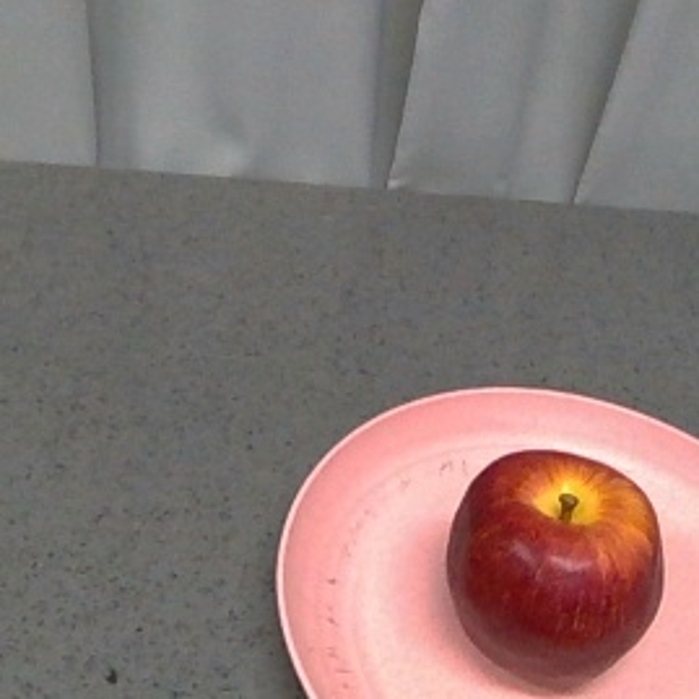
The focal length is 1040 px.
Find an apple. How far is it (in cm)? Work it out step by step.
Location: (552, 546)
Edge pixels: (556, 450), (556, 687)
Span in pixels = 687 − 450 = 237 px
Actual span ≈ 8.4 cm
Distance from the camera = focal length × actual span ÷ span in pixels = 1040 × 8.4 ÷ 237 = 36.9 cm
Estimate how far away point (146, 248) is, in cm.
63.6
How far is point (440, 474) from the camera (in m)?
0.469
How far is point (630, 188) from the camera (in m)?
0.700
